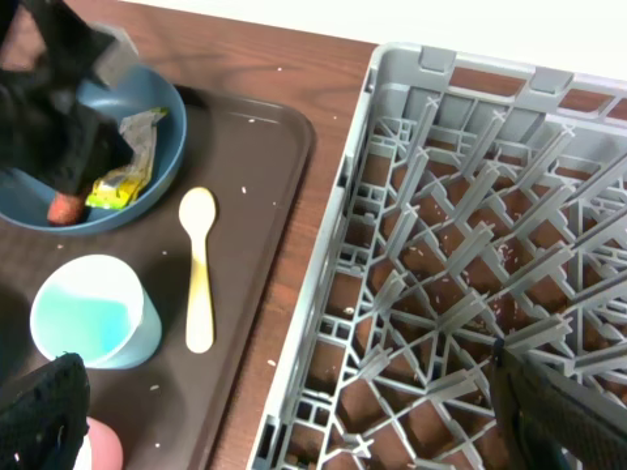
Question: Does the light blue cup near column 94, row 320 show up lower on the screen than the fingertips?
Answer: Nope

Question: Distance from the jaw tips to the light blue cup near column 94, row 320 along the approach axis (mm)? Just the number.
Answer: 195

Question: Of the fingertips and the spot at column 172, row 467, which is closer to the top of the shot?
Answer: The fingertips

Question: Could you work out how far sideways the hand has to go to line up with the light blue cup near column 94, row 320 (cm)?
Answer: left 14.5

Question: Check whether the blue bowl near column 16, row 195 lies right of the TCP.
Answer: Nope

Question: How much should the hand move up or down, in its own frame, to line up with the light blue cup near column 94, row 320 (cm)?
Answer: down 12.5

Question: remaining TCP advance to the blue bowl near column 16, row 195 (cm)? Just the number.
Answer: 30.7

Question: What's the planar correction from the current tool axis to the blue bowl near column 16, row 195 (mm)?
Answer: left 255; down 63

